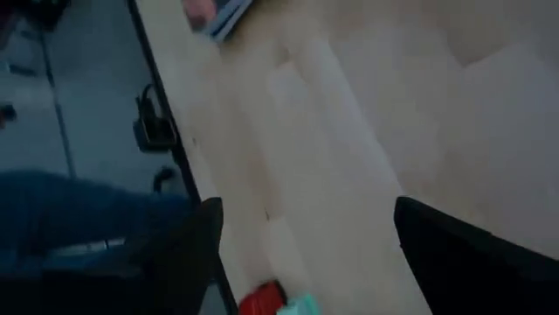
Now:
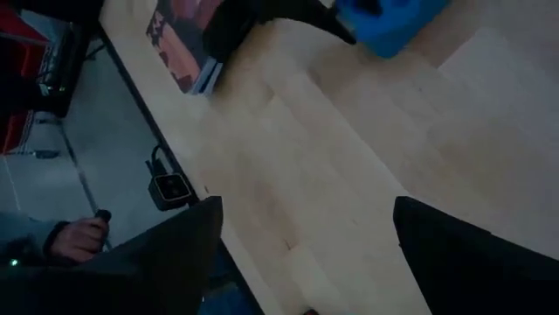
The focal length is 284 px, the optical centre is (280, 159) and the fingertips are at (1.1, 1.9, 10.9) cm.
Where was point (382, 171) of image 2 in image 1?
[379, 158]
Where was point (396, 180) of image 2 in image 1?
[391, 170]
